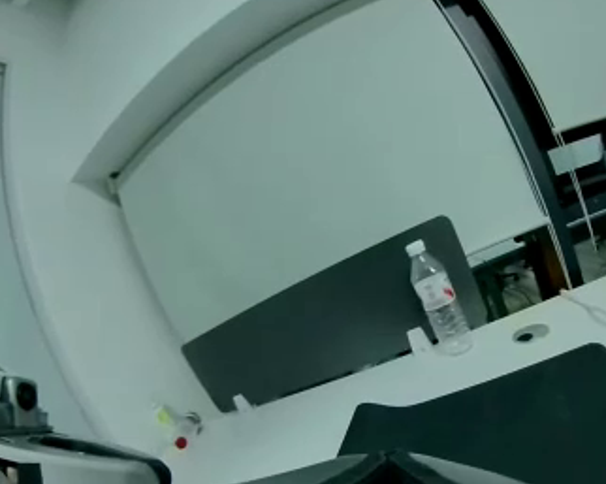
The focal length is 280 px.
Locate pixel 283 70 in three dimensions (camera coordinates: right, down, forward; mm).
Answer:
(-79, -515, 858)

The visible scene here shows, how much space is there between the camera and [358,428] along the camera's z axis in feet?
1.169

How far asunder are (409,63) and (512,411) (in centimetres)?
85.3

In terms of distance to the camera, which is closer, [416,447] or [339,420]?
[416,447]

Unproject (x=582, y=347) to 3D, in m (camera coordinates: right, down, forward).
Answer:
(0.376, 0.129, 0.248)

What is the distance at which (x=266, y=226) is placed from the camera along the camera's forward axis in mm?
885

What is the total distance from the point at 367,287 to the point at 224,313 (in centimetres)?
56.9

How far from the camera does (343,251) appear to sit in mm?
796

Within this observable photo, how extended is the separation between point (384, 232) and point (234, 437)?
0.648m

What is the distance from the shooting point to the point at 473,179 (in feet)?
2.162

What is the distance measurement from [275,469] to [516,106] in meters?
1.001

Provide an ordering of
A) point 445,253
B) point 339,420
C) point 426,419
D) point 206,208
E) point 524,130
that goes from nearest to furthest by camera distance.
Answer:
point 426,419 → point 339,420 → point 445,253 → point 524,130 → point 206,208

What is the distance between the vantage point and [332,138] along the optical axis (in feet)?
2.633

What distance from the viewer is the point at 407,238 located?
54.0 cm

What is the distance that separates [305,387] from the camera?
66.2 centimetres

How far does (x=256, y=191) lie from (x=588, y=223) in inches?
38.78

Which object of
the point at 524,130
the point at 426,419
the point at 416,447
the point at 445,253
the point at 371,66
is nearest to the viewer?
the point at 416,447

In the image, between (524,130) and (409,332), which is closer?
(409,332)

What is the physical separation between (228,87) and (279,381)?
89.5 cm

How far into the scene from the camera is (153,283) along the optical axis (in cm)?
108.2

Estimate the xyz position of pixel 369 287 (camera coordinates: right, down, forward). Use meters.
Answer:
(0.136, 0.092, 0.575)

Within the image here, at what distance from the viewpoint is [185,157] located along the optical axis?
99.7cm
